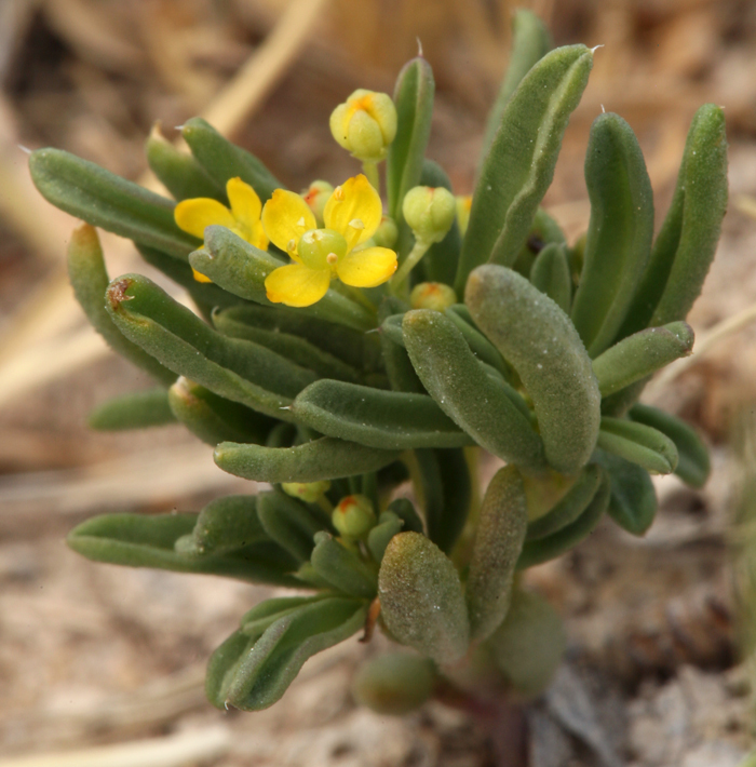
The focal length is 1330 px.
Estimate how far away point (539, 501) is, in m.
0.066
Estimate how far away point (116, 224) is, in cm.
6.6
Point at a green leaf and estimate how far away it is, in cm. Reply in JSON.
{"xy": [522, 160], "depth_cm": 6.3}
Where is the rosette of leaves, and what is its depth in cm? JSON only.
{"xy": [408, 385], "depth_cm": 6.4}
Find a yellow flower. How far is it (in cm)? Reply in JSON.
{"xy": [325, 243], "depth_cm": 6.0}
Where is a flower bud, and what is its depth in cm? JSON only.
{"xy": [365, 124], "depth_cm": 6.3}
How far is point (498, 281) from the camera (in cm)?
5.3
